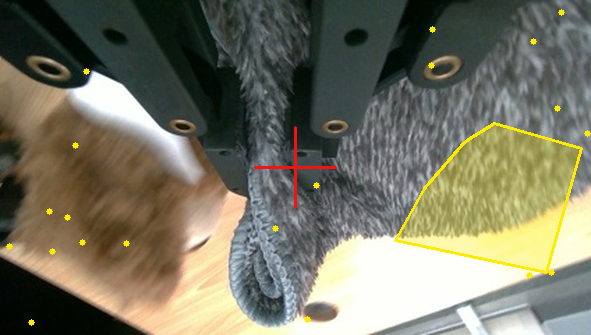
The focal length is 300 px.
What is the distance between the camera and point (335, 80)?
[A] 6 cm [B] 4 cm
A
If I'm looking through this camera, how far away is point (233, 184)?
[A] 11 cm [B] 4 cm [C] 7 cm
A
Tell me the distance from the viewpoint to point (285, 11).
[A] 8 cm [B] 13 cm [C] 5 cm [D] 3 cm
A
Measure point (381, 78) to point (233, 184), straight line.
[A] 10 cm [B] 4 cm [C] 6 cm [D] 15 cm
C
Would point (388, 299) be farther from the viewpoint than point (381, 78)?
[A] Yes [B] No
A
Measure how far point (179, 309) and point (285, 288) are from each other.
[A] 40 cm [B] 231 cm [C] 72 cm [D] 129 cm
A
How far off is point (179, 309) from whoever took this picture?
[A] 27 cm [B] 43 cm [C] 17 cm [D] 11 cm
B
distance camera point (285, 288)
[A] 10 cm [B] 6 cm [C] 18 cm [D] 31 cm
A
